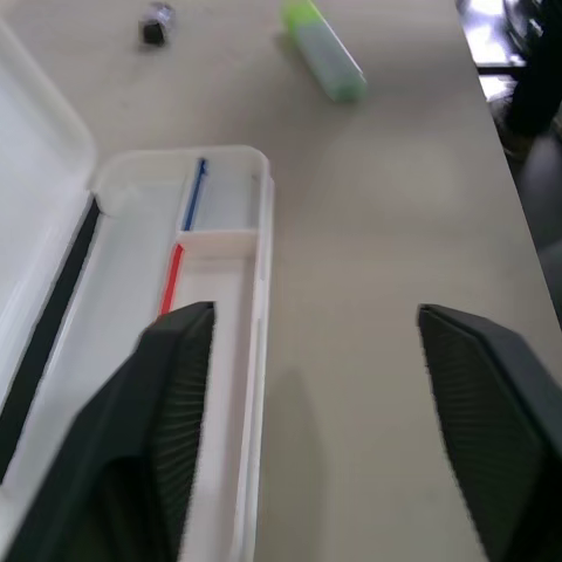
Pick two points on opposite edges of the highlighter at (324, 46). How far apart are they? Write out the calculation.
Physical size: about 2.5 cm
Endpoints: (305, 61), (337, 38)
Apparent size = sqrt((337 - 305)^2 + (61 - 38)^2) = 39 px
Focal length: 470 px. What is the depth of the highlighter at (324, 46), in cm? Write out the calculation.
Depth = focal length * physical size / apparent size = 470 * 2.5 / 39 = 30.1 cm
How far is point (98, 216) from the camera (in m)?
0.222
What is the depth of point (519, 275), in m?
0.192
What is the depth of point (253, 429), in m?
0.150
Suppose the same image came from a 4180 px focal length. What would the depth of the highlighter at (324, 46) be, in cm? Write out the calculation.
Depth = focal length * physical size / apparent size = 4180 * 2.5 / 39 = 267.9 cm
